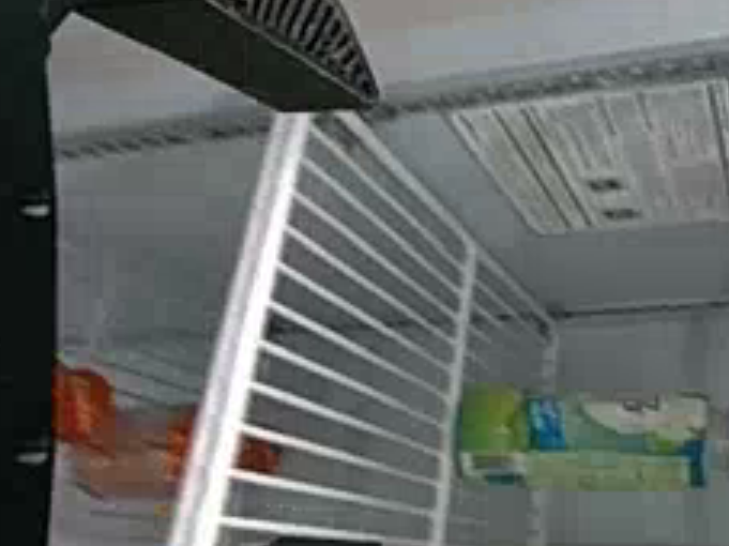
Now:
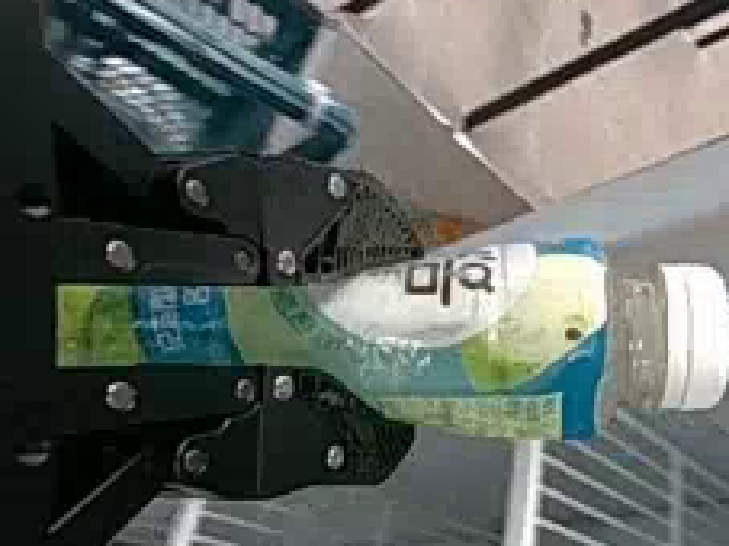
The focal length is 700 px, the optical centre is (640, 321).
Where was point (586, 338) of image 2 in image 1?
out of view
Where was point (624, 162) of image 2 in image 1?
out of view
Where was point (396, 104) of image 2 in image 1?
out of view
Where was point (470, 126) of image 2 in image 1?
out of view
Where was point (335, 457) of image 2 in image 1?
moved
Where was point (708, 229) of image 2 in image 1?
out of view
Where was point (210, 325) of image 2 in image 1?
out of view
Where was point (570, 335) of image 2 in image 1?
out of view
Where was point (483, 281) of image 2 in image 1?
out of view
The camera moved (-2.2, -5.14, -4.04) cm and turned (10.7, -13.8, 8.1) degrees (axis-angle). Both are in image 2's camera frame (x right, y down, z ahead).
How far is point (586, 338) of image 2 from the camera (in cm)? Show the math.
Match in image 1: out of view, so can't triangulate
Depth by eye: about 13.3 cm
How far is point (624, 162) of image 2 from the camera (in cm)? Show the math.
Match in image 1: out of view, so can't triangulate
Depth by eye: about 188.8 cm
